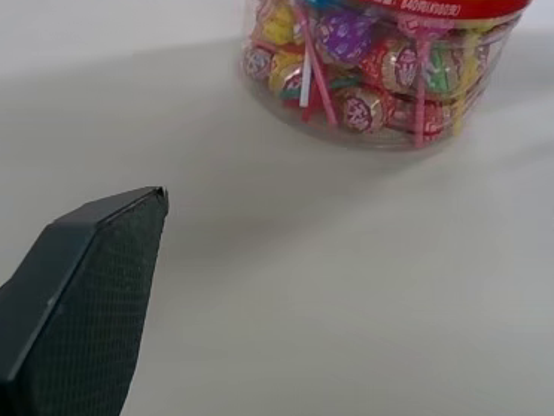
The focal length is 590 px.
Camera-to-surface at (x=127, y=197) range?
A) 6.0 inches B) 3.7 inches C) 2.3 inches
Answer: B
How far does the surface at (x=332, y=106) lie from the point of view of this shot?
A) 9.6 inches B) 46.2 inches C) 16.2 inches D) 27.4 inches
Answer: A
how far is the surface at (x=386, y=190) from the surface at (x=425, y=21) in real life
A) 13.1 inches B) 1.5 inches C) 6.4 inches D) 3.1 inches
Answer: D
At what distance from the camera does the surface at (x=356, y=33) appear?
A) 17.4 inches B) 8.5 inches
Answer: B
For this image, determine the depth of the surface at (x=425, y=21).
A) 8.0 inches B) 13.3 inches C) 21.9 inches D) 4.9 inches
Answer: A
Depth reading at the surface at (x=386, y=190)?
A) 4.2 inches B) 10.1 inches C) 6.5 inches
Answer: B
